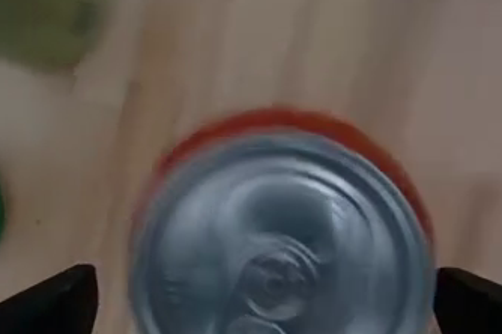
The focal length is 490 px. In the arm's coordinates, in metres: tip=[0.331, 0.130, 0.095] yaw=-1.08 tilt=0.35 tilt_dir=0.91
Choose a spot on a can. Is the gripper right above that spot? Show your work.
Can: pixel (281, 286)
Spot straight below the gripper: (272, 291)
Gap right in the picture ≈ 0.003 m
Gap up in the picture ≈ 0.005 m
Picture right, in the arm's axes = (cos(yaw), sin(yaw)) = (cos(-1.08), sin(-1.08)) = (0.471, -0.882)
Picture up, in the arm's axes = (-sin(yaw), cos(yaw)) = (0.882, 0.471)
Move = gap right × picture right + gap up × picture up = 0.003 × (0.471, -0.882) + 0.005 × (0.882, 0.471) = (0.006, 0.000) m
New position = tip + move = (0.331, 0.130) + (0.006, 0.000) = (0.337, 0.130) m
Distance to move = √(0.006² + 0.000²) = 0.006 m
Lined up (within 0.02 m)? 0.006 < 0.02, so yes
